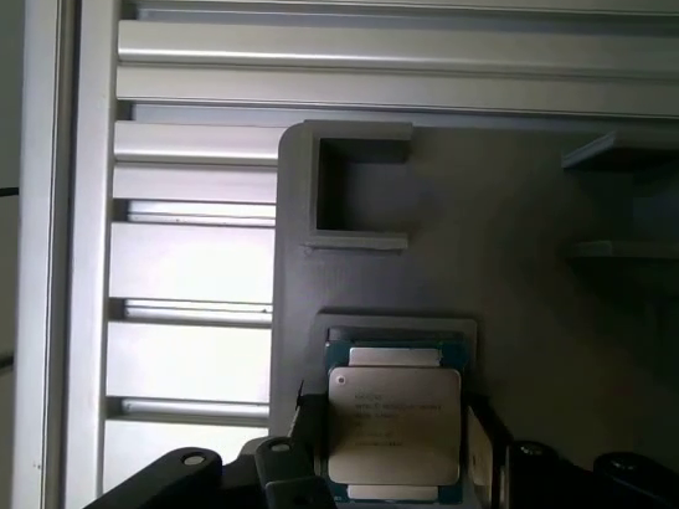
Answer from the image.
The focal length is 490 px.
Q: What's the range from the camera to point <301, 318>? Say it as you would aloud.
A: One hundred eighty-five millimetres
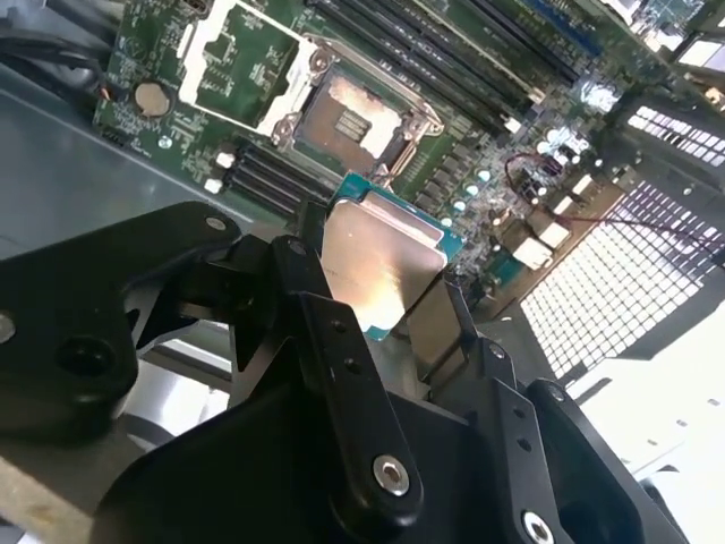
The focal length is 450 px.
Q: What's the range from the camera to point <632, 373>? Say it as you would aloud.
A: Two hundred twenty millimetres
